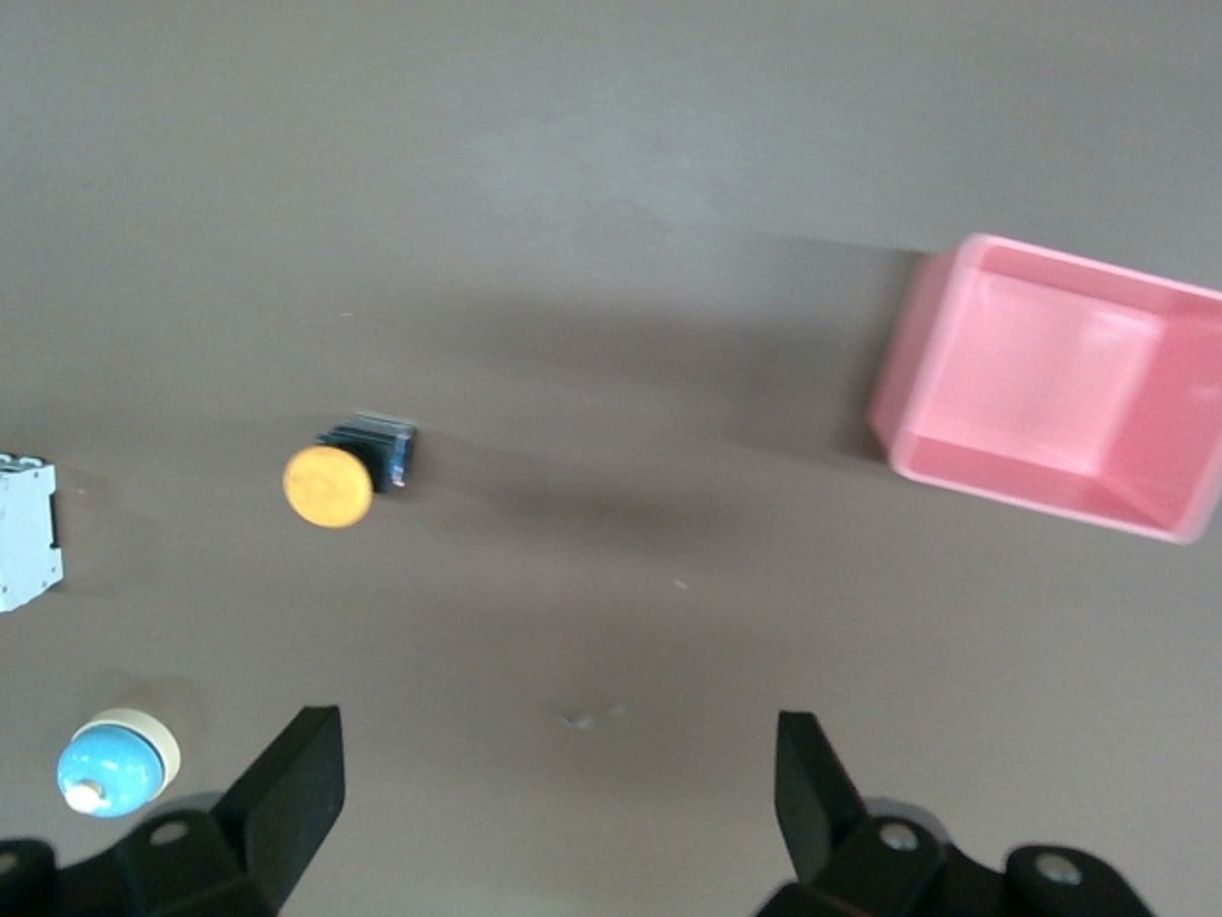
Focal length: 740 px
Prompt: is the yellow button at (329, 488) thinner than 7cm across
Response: Yep.

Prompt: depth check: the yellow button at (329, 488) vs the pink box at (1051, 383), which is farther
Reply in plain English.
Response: Comparing the pink box at (1051, 383) and the yellow button at (329, 488), the more distant object is the pink box.

